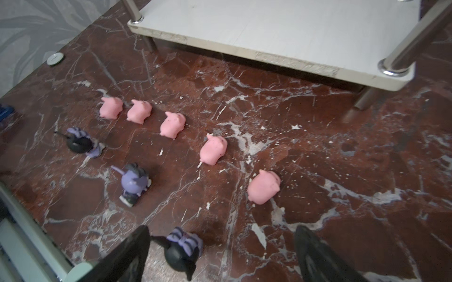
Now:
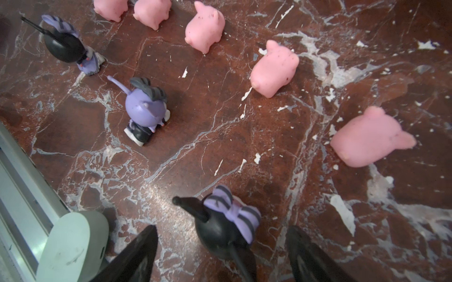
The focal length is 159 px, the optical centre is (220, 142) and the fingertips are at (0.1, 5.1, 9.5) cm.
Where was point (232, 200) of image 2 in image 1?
[184, 234]
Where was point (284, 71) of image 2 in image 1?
[217, 151]
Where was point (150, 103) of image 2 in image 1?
[137, 179]
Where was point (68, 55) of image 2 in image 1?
[81, 150]
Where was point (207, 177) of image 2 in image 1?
[176, 223]
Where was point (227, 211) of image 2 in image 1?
[179, 240]
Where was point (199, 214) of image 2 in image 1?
[164, 245]
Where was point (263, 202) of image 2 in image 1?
[212, 235]
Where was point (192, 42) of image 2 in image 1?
[165, 134]
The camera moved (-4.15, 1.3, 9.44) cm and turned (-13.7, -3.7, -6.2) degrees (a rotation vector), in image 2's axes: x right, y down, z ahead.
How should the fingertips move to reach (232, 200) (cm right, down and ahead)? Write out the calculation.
Same point in image 1: (184, 234)
Lens distortion: small
With the camera's turn undone = (184, 234) rotated by (13.7, 3.7, 6.2) degrees = (191, 185)
Parallax in x = 191 − 232 = -41 px
Pixels from centre = 191 − 220 = -29 px
Depth = (focal length × move right − pixels from centre × move ahead) ÷ parallax = (159 × (-4.15) − (-29) × 9.44) ÷ (-41) = (-659.85 − (-273.76)) ÷ (-41) = -386.09 ÷ (-41) = 9.4 cm
Right of the camera ≈ 0.7 cm
Down from the camera ≈ 3.2 cm
Offset = (right, down, depth) − fingertips = (0.7, 3.2, 9.4) − (0.1, 5.1, 9.5) = (0.6, -1.9, -0.1) cm
Between the fingers? maybe
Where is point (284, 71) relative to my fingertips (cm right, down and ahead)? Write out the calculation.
Same point in image 1: (217, 151)
Lens distortion: small
With the camera's turn undone = (217, 151) rotated by (13.7, 3.7, 6.2) degrees = (228, 113)
Parallax in x = 228 − 284 = -56 px
Pixels from centre = 228 − 220 = 8 px
Depth = (focal length × move right − pixels from centre × move ahead) ÷ parallax = (159 × (-4.15) − 8 × 9.44) ÷ (-56) = (-659.85 − 75.52) ÷ (-56) = -735.37 ÷ (-56) = 13.1 cm
Right of the camera ≈ 5.2 cm
Down from the camera ≈ -5.5 cm
Offset = (right, down, depth) − fingertips = (5.2, -5.5, 13.1) − (0.1, 5.1, 9.5) = (5.1, -10.6, 3.6) cm
Between the fingers? no
